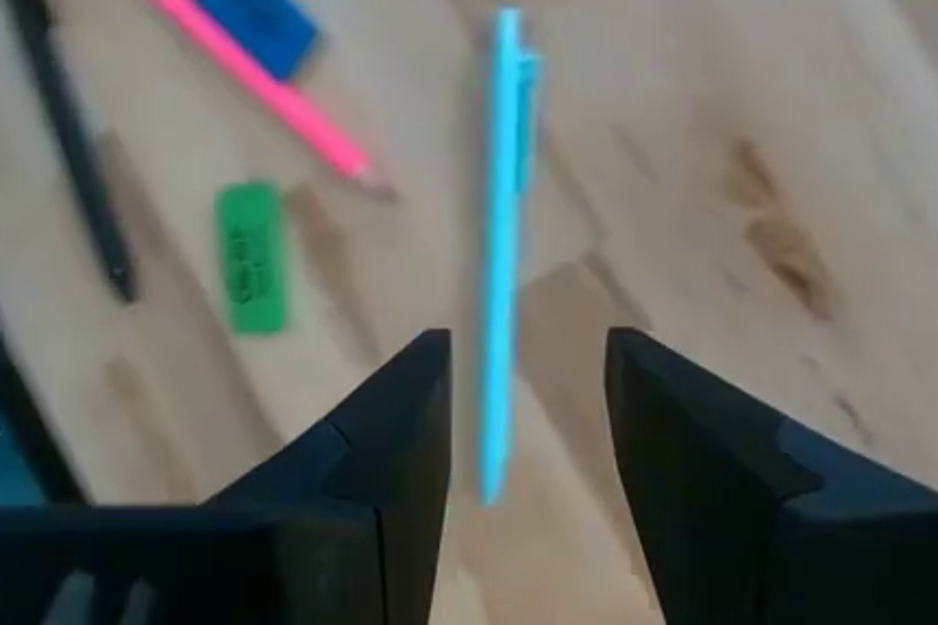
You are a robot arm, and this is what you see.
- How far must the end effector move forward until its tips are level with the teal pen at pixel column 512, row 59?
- 0.104 metres
